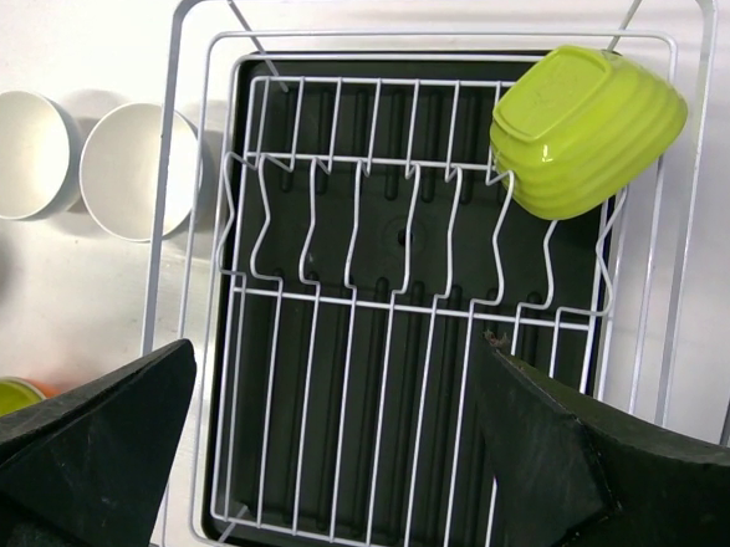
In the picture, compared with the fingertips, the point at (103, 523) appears lower.
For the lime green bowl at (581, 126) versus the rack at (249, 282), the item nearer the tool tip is the lime green bowl.
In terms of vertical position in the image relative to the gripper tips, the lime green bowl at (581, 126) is further up.
